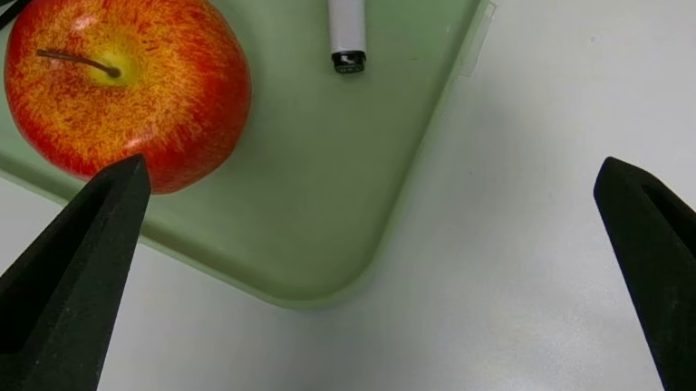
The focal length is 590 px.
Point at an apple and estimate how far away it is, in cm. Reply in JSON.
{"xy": [127, 71], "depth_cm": 18.6}
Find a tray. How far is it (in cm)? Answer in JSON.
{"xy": [280, 223], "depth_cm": 23.8}
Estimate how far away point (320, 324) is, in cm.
23.4
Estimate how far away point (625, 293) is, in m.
0.214
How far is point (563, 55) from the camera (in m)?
0.223
